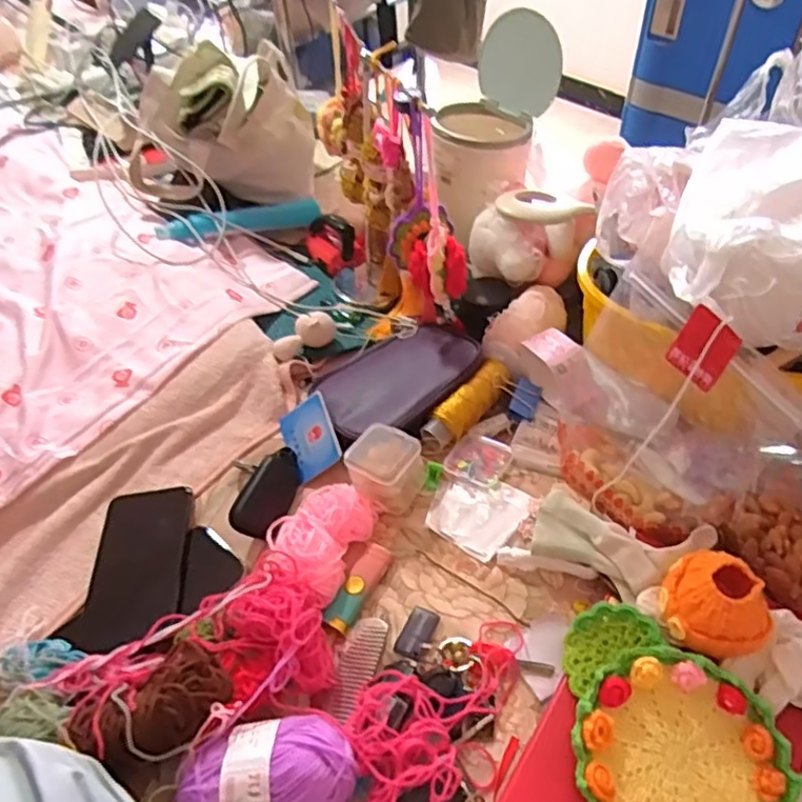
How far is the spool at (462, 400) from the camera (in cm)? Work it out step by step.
Edge pixels: (425, 445), (506, 367)
True size ≈ 11.3 cm
Size in the image = √((506 − 425)² + (445 − 367)²) = 112 px
Focal length ≈ 660 px
Distance = focal length × true size / size in the image = 660 × 11.3 / 112 = 66.6 cm
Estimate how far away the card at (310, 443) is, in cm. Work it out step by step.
Edge pixels: (297, 405), (325, 470)
True size ≈ 7.1 cm
Size in the image = √((325 − 297)² + (470 − 405)²) = 71 px
Distance = focal length × true size / size in the image = 660 × 7.1 / 71 = 66.0 cm
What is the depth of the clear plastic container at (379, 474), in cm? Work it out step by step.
Edge pixels: (356, 440), (416, 496)
True size ≈ 7.6 cm
Size in the image = √((416 − 356)² + (496 − 440)²) = 82 px
Distance = focal length × true size / size in the image = 660 × 7.6 / 82 = 61.2 cm
